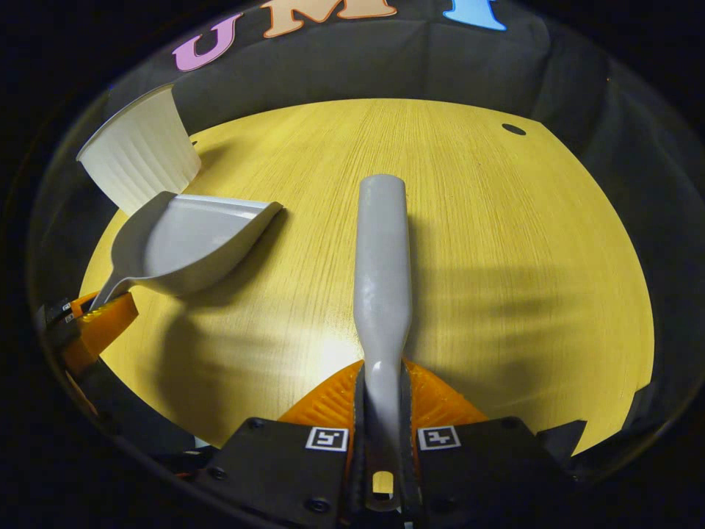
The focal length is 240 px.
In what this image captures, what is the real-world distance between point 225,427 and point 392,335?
15.3 cm

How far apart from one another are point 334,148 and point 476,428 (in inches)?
11.76

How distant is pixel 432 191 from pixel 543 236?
115 millimetres

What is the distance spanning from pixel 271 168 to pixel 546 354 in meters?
0.330

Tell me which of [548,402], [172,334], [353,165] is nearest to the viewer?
[548,402]

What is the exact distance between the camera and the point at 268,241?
0.195 metres

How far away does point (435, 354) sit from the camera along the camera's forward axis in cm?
13.6

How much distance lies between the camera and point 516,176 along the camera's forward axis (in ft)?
0.699

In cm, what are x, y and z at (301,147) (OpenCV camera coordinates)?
(-6.6, -16.5, 26.4)

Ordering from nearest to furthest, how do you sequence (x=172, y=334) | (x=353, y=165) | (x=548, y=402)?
(x=548, y=402), (x=172, y=334), (x=353, y=165)

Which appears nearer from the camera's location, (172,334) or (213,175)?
(172,334)

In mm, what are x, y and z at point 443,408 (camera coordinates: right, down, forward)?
(36, 66, 77)

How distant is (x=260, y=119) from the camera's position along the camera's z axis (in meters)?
0.361

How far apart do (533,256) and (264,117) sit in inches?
19.34

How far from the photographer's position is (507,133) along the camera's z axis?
0.884 feet

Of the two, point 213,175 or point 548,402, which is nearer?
point 548,402

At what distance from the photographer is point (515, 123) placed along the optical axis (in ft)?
0.974

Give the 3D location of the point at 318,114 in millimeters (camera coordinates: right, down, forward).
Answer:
(-62, -278, 323)

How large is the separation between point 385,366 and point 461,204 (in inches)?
6.55

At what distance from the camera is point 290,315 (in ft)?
0.528

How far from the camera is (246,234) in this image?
178 millimetres

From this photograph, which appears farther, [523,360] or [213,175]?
[213,175]

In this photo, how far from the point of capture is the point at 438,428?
2.30 inches
